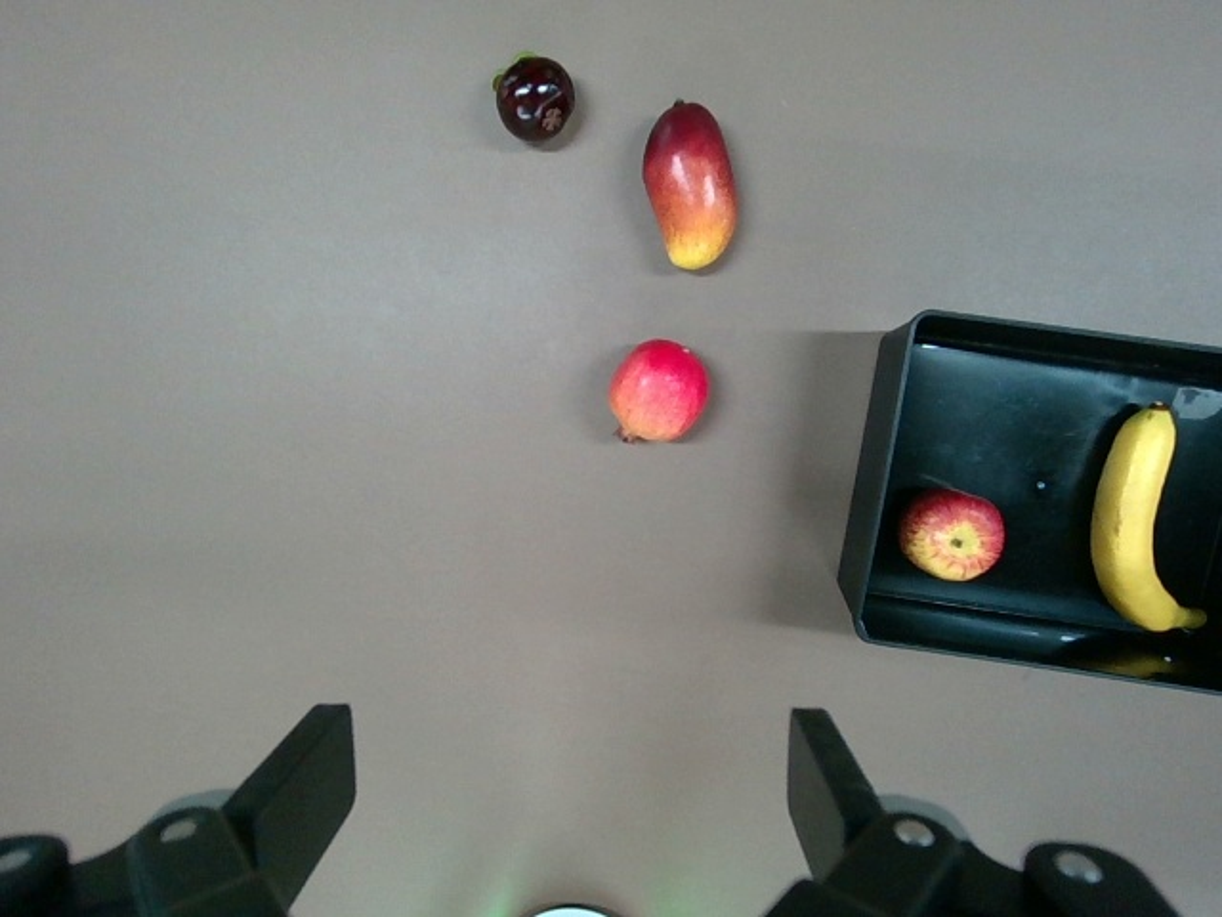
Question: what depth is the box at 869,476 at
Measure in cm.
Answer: The box at 869,476 appears at a camera distance of 57.1 cm.

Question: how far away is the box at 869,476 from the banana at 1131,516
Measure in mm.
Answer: From the banana at 1131,516 to the box at 869,476 it is 209 mm.

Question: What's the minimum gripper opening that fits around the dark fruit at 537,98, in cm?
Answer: The real-world width of the dark fruit at 537,98 is close to 6.1 cm.

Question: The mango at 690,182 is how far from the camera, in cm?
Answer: Looking through the camera, the mango at 690,182 is about 54.7 cm away.

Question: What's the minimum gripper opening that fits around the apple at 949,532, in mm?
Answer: The apple at 949,532 is roughly 78 mm across.

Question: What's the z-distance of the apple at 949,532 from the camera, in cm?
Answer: The z-distance from the camera to the apple at 949,532 is 55.8 cm.

